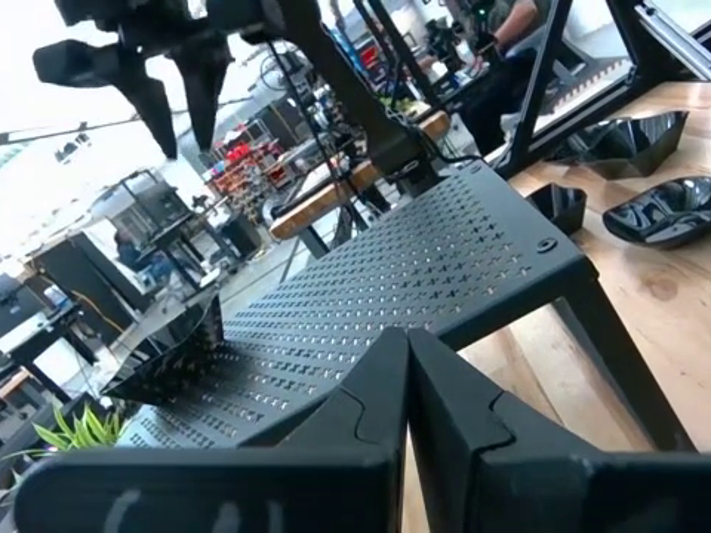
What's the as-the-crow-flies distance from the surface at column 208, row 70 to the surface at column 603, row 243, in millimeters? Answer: Just about 375 millimeters.
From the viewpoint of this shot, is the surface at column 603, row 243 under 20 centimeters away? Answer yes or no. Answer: No
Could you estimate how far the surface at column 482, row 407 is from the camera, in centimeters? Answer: The camera is 6.8 centimeters from the surface at column 482, row 407.
